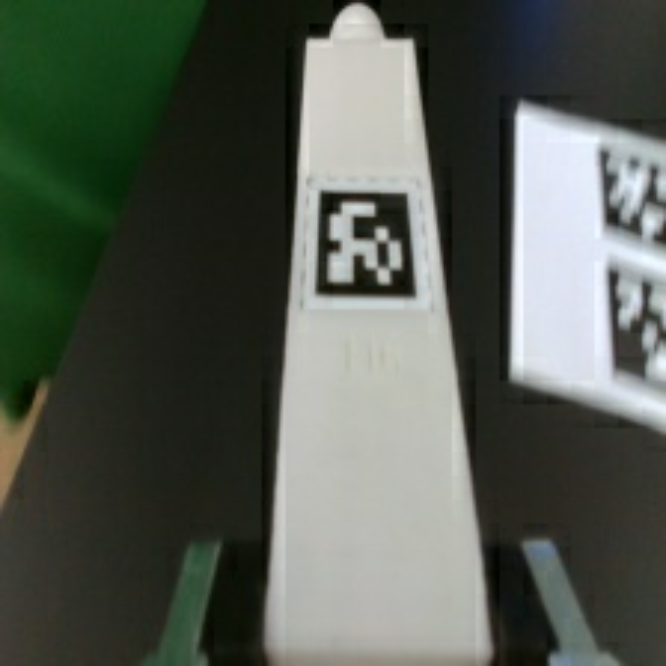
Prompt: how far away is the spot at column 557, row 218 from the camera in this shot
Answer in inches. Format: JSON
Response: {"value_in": 11.3}

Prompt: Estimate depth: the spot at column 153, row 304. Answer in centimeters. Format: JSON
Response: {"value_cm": 26.6}

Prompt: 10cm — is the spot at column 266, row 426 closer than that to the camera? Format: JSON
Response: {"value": false}

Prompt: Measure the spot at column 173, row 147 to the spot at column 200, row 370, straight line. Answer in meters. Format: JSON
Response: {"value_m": 0.107}

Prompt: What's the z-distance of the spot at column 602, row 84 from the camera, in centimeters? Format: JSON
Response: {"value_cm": 33.2}

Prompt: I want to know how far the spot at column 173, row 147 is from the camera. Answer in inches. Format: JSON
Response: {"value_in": 12.3}

